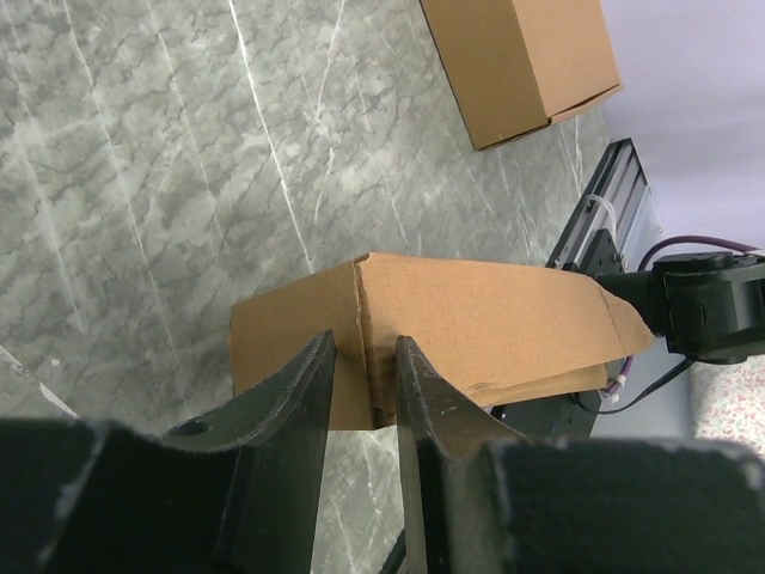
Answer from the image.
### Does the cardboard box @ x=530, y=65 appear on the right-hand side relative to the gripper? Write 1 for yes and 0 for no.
1

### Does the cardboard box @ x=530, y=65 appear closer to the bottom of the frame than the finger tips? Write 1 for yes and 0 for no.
0

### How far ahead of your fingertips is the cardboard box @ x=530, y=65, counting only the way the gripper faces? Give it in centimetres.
23.2 centimetres

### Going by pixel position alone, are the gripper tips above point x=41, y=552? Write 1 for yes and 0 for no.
1

